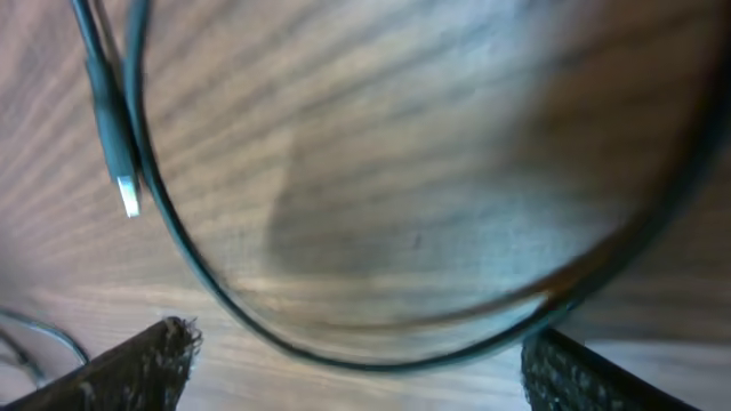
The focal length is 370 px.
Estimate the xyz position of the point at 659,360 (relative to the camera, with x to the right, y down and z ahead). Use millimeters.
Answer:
(69, 36, 85)

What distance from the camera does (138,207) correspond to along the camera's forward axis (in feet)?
0.473

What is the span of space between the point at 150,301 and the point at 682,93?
21.2 centimetres

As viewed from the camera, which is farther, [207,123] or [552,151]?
[207,123]

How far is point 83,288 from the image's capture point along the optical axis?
213 millimetres

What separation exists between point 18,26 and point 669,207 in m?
0.190

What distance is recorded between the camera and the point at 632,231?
0.242ft

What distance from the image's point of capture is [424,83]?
7.7cm

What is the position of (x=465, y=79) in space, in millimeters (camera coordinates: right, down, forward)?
(20, -25, 73)

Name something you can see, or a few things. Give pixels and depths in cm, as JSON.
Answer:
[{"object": "plug", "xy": [114, 126], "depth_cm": 12.1}]

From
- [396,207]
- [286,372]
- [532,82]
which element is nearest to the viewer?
[532,82]

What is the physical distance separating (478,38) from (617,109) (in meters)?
0.028

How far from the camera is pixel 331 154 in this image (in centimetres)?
9.5

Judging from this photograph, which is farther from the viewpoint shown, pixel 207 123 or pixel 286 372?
pixel 286 372

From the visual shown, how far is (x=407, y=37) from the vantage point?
7.4cm

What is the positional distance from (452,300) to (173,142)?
99 millimetres

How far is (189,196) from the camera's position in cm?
12.9

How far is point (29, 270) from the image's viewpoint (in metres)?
0.237
